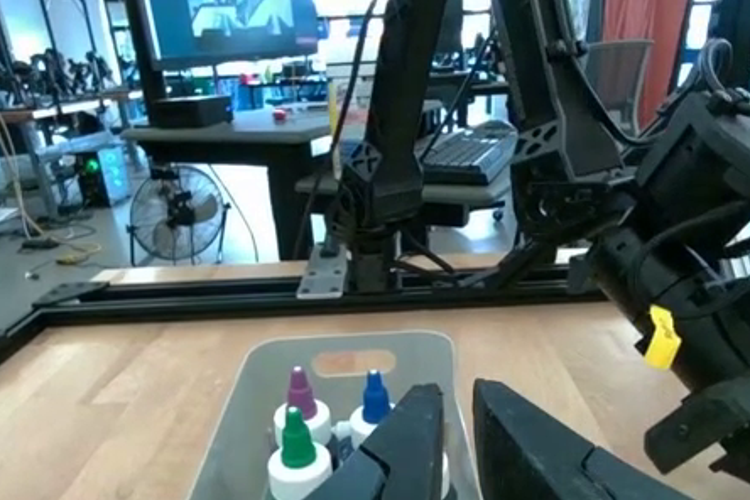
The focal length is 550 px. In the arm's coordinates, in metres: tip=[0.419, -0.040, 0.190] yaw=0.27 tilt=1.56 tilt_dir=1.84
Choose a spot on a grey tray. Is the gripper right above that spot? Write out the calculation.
Grey tray: at (230, 485)
Going straight down, the gripper lands: below the image
Offset right in the image ≈ -0.104 m
Offset up in the image ≈ 0.138 m
Image right, in the arm's axes = (cos(yaw), sin(yaw)) = (cos(0.27), sin(0.27)) = (0.964, 0.267)
Image up, in the arm's axes = (-sin(yaw), cos(yaw)) = (-0.267, 0.964)
Move = offset right · image right + offset up · image up = -0.104 · (0.964, 0.267) + 0.138 · (-0.267, 0.964) = (-0.137, 0.105) m
Target = tip + move = (0.419, -0.040) + (-0.137, 0.105) = (0.282, 0.065) m
Length of the move = √((-0.137)² + 0.105²) = 0.173 m
Lined up (within 0.02 m)? 0.173 ≥ 0.02, so no
